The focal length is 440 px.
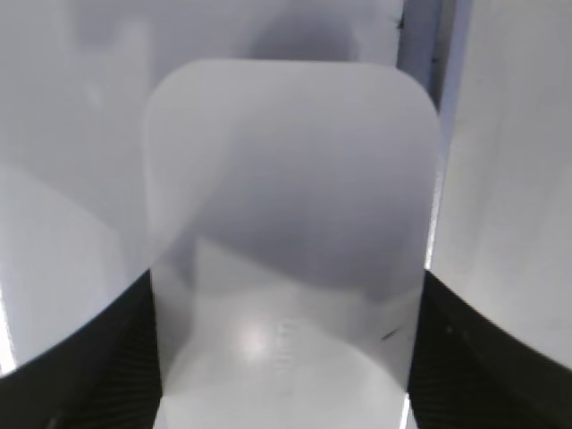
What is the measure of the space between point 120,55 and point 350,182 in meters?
0.076

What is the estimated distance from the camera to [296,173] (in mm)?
98

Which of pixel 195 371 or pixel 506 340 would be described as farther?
pixel 195 371

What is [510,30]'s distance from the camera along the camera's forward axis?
13.1 cm

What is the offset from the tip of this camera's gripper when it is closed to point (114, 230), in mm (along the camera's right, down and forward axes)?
(-55, -15, 22)

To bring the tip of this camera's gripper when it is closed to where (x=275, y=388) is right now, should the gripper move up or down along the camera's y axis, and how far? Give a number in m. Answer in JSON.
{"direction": "down", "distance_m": 0.023}

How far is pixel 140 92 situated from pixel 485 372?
0.364ft

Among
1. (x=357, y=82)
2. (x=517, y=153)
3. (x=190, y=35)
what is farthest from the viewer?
(x=517, y=153)

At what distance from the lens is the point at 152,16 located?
0.122m

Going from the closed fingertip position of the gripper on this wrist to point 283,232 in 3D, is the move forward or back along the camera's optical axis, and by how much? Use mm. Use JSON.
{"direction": "back", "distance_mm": 20}

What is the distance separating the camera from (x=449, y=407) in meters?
0.084

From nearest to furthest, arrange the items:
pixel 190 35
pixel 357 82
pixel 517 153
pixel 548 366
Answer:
pixel 548 366 → pixel 357 82 → pixel 190 35 → pixel 517 153

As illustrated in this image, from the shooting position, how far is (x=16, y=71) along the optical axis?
126mm

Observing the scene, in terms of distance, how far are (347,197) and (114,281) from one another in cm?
9.2

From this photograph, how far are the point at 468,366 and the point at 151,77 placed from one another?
10.8 cm

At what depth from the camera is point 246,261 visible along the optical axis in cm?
10.2

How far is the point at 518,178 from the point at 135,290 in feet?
0.408

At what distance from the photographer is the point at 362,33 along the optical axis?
0.123 meters

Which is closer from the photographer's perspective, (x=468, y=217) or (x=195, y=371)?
(x=195, y=371)

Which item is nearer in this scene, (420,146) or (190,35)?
(420,146)

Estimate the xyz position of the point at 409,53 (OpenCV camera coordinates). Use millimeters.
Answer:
(35, -41, 125)

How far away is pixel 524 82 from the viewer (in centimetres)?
13.7

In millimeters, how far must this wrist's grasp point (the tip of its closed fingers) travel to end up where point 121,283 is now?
63

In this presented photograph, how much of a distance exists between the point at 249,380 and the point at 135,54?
0.307 ft

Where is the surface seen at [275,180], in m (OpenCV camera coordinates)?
(-0.003, -0.004, 0.098)

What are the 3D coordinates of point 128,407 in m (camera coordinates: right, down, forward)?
(-0.030, 0.040, 0.084)

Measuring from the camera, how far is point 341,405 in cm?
11.3
